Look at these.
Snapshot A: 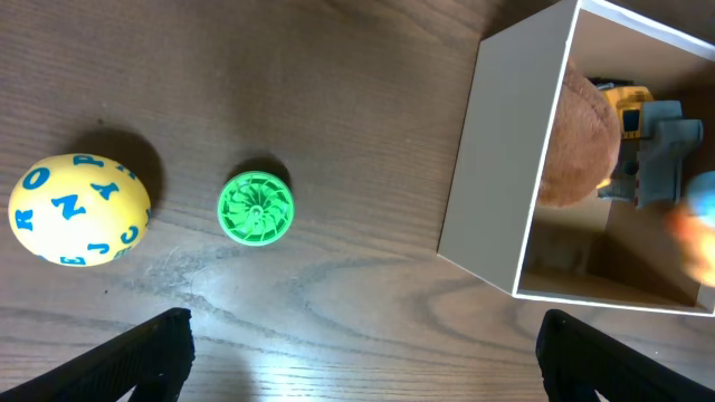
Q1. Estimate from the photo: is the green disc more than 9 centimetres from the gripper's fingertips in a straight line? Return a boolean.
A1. True

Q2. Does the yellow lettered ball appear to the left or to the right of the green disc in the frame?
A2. left

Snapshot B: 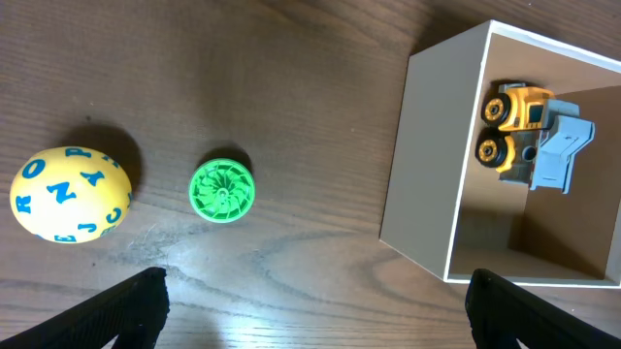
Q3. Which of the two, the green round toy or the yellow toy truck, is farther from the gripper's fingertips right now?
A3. yellow toy truck

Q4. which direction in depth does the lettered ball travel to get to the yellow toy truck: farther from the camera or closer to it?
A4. farther

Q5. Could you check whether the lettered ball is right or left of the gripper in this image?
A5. left

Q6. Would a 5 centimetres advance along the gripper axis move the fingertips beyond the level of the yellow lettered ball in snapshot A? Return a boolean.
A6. False

